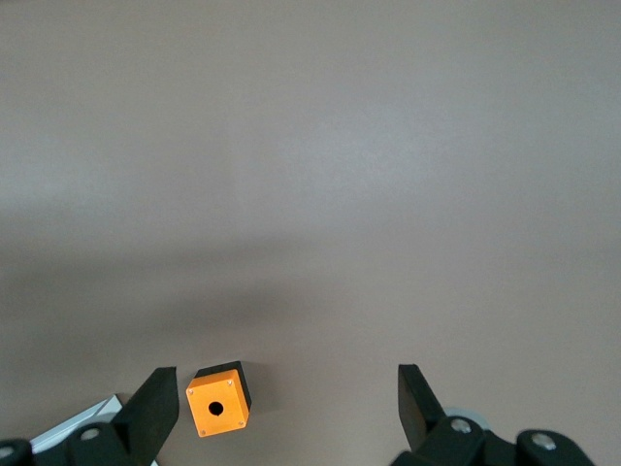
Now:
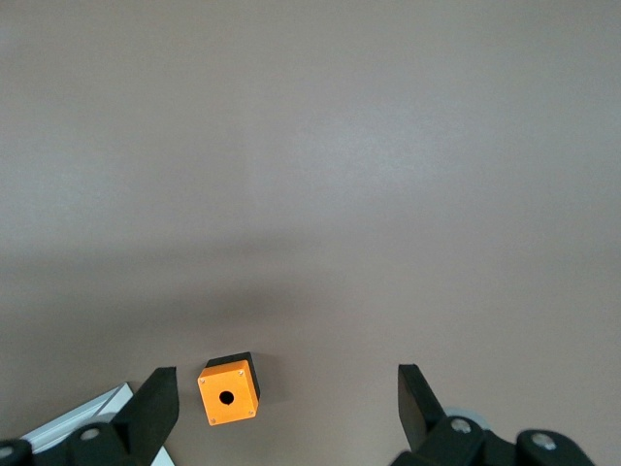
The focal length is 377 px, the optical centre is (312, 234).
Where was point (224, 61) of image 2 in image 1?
[208, 67]
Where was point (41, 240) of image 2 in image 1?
[25, 251]
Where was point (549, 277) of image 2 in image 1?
[543, 278]
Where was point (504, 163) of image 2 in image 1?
[493, 164]
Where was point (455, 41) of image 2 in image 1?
[441, 42]
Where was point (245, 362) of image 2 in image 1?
[235, 372]
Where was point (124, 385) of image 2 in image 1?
[113, 397]
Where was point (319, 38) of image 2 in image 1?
[303, 41]
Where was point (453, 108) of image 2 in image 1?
[440, 109]
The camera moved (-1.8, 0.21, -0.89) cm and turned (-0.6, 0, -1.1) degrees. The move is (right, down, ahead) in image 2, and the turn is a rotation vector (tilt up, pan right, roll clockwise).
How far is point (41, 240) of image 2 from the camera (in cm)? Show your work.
In image 1: (25, 251)
Lens distortion: small
With the camera's turn undone = (25, 251) rotated by (0.6, 0, 1.1) degrees = (25, 242)
Disparity in x = 25 - 41 = -16 px
Pixels from centre = 25 - 312 = -287 px
Depth = (focal length * move right - pixels from centre * move ahead) / disparity = (377 * (-1.8) - (-287) * (-0.89)) / (-16) = (-678.6 - 255.43) / (-16) = -934.03 / (-16) = 58.4 cm
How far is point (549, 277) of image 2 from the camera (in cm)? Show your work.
In image 1: (543, 278)
Lens distortion: small
With the camera's turn undone = (543, 278) rotated by (0.6, 0, 1.1) degrees = (542, 278)
Disparity in x = 542 - 549 = -7 px, too small to triangulate
Estimated depth ~ 60.1 cm
